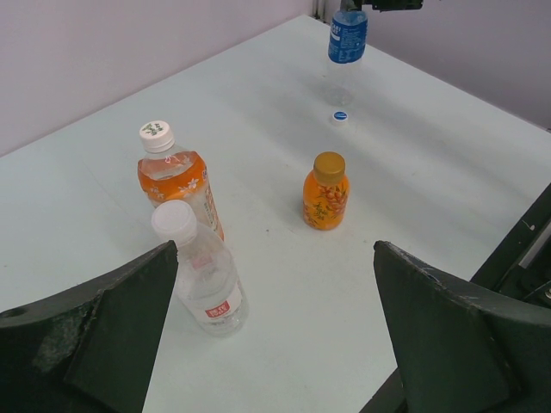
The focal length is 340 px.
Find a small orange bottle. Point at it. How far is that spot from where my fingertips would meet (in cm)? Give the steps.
Where the fingertips would meet: at (274, 249), depth ≈ 14.9 cm
Small orange bottle: at (325, 193), depth ≈ 43.9 cm
Forward = object depth − fingertip depth = 43.9 − 14.9 = 29.0 cm
Right of the fingertips ≈ 6.3 cm
Down from the fingertips ≈ -3.8 cm
Straight-line distance = √(forward² + right² + down²) = √(29.0² + 6.3² + (-3.8)²) = 29.9 cm
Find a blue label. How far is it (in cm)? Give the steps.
Location: (347, 40)
Edge pixels: (345, 63), (349, 25)
Size in pixels = √((349 − 345)² + (63 − 25)²) = 38 px
Real size ≈ 6.3 cm
Distance = focal length × real size ÷ size in pixels = 340 × 6.3 ÷ 38 = 56.4 cm
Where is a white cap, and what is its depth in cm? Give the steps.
Location: (156, 133)
Edge pixels: (152, 121), (161, 152)
Size in pixels = √((161 − 152)² + (152 − 121)²) = 32 px
Real size ≈ 3.2 cm
Distance = focal length × real size ÷ size in pixels = 340 × 3.2 ÷ 32 = 34.0 cm
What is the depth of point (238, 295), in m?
0.365
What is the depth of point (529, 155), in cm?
58.7
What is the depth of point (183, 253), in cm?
26.9
